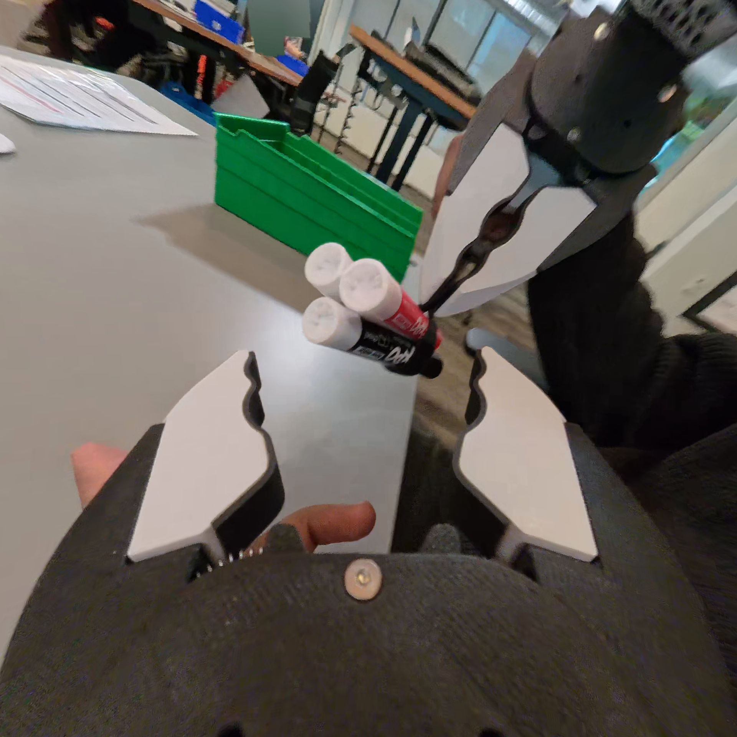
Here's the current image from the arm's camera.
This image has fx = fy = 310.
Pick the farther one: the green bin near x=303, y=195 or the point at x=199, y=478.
green bin near x=303, y=195
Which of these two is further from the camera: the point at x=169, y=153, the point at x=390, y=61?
point at x=390, y=61
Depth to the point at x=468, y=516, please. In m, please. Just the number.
0.071
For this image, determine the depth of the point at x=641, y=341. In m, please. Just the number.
0.286
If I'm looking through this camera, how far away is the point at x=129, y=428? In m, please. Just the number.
0.183
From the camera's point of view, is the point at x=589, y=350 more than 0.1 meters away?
yes
